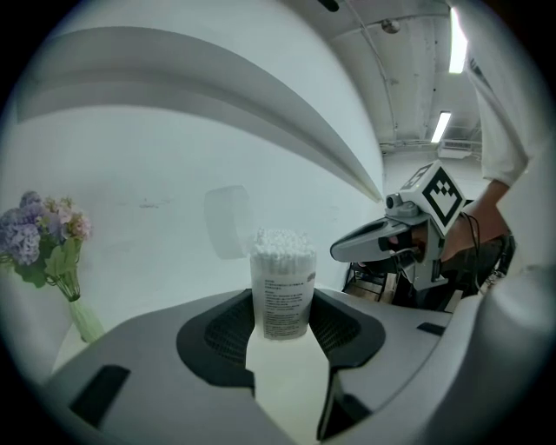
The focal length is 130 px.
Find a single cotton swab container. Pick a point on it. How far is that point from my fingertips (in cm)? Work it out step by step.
Where the fingertips would meet: pixel (288, 284), depth ≈ 11.0 cm
Single cotton swab container: pixel (281, 290), depth ≈ 7.1 cm
Ahead = object depth - fingertip depth = 7.1 - 11.0 = -3.9 cm
Right of the fingertips ≈ -0.7 cm
Down from the fingertips ≈ -1.5 cm
Total distance = √(ahead² + right² + down²) = √((-3.9)² + (-0.7)² + (-1.5)²) = 4.2 cm
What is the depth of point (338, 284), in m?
1.275
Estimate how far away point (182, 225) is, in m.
0.327
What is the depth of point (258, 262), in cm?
7.3
